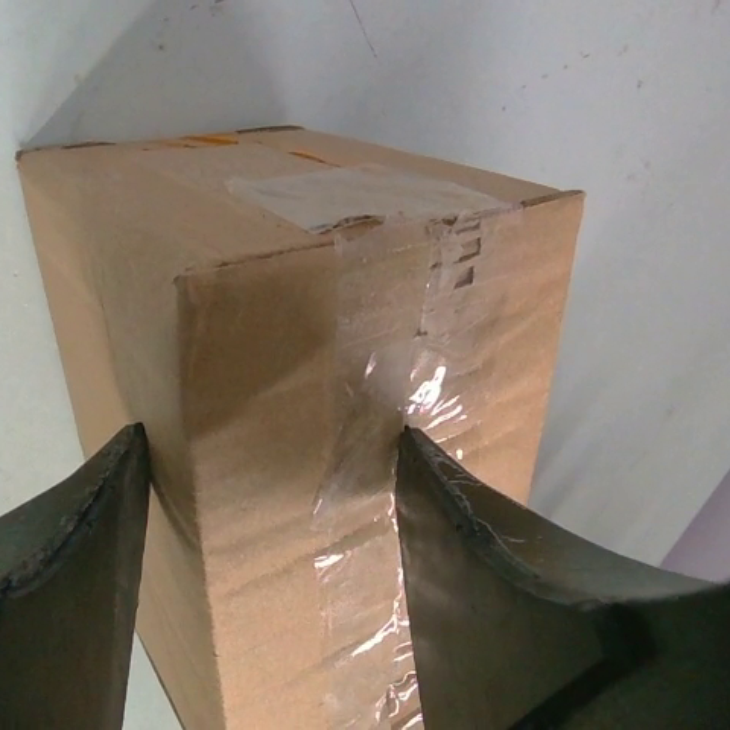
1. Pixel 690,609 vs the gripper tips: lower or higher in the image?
lower
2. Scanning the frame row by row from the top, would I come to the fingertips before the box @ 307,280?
no
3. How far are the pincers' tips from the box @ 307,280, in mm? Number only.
50
